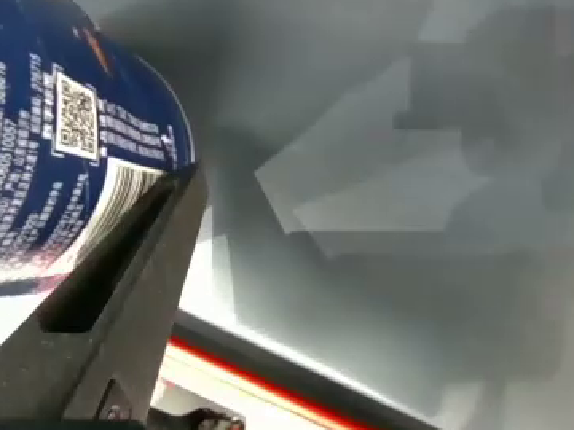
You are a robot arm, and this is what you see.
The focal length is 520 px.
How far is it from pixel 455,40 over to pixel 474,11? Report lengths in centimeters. About 1 centimeter, straight-line.
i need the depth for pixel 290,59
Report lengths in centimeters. Its depth is about 15 centimeters.
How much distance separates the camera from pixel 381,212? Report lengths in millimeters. Around 147 millimeters.
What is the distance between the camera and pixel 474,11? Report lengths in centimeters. It's about 15 centimeters away.
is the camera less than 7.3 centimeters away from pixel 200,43 nope
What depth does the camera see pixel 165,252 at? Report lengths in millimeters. Somewhere near 109 millimeters.
